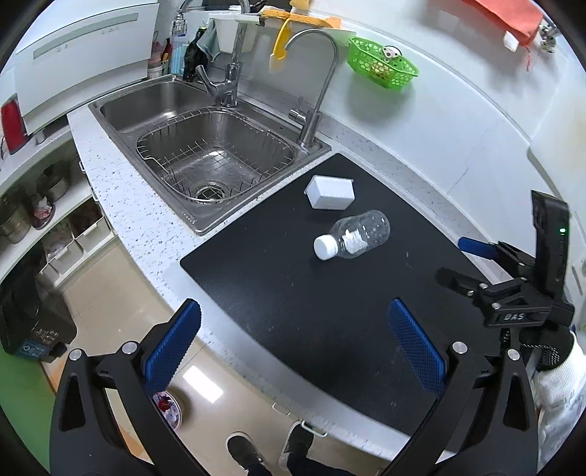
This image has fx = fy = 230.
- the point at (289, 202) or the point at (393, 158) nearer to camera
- The point at (289, 202) is in front.
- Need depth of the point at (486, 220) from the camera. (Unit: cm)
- That's 41.6 centimetres.
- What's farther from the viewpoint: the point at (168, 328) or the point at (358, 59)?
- The point at (358, 59) sits farther back.
